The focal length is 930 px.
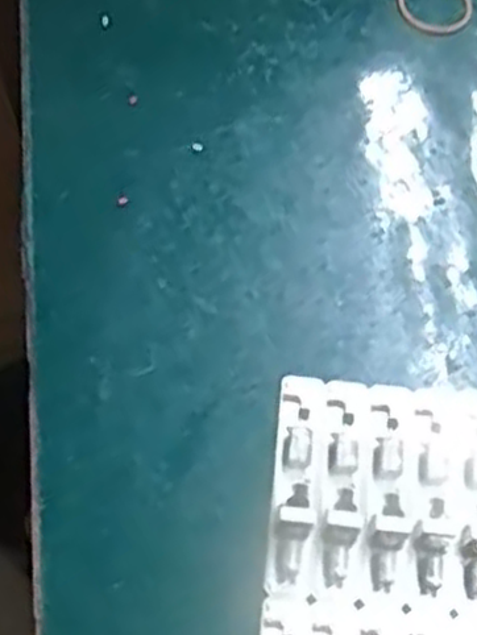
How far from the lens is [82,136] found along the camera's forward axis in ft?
1.18

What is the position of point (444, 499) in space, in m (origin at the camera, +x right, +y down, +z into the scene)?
(0.067, 0.059, 0.296)

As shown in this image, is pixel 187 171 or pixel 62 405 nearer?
pixel 62 405

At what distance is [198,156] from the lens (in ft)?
1.17

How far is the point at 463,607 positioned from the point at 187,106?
0.690ft

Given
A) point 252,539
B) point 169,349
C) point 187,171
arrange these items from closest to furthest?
point 252,539 → point 169,349 → point 187,171

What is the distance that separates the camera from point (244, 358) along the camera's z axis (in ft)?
1.05

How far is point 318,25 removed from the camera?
1.285 feet

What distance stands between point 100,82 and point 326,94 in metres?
0.09

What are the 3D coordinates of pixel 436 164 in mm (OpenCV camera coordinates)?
(75, -57, 357)

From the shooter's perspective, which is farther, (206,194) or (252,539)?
(206,194)

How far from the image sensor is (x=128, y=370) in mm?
318

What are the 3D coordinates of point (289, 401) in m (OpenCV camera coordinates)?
(0.017, 0.028, 0.313)

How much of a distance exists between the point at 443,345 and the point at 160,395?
10.0 centimetres

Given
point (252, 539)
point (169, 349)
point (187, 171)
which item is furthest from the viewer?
point (187, 171)

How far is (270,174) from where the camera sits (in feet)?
1.17

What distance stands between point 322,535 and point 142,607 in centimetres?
6.0

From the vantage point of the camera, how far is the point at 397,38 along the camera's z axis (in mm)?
389

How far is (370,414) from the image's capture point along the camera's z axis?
31.1 cm

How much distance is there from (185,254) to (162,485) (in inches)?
3.41

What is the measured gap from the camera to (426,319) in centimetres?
32.9

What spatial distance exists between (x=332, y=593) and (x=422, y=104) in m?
0.19

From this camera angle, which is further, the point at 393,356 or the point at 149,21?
the point at 149,21
